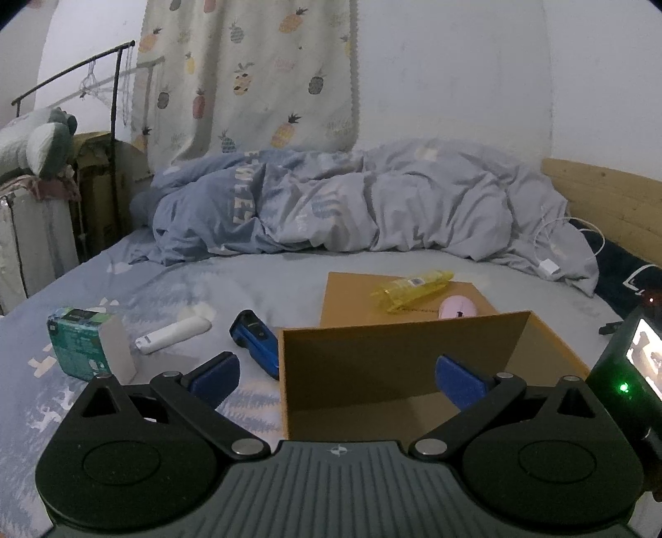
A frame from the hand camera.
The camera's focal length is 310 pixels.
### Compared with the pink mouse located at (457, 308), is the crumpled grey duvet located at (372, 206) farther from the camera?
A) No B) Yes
B

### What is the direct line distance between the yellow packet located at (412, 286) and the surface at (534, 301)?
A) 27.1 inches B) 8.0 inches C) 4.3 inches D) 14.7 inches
D

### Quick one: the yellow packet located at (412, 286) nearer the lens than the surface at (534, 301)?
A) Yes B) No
A

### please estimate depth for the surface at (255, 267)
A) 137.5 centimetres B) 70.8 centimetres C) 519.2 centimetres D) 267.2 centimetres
B

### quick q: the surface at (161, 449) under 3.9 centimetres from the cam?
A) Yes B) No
B

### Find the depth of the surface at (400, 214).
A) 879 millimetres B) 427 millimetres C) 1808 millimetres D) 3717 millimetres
A

